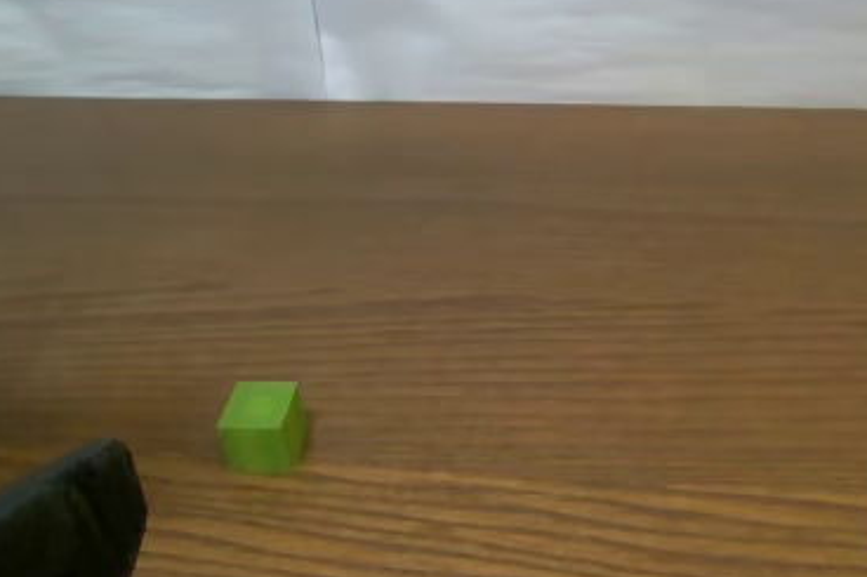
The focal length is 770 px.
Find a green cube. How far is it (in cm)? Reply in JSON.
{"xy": [262, 425], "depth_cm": 30.5}
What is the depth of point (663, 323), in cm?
39.2
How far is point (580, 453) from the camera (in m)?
0.321
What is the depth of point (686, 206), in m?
0.489
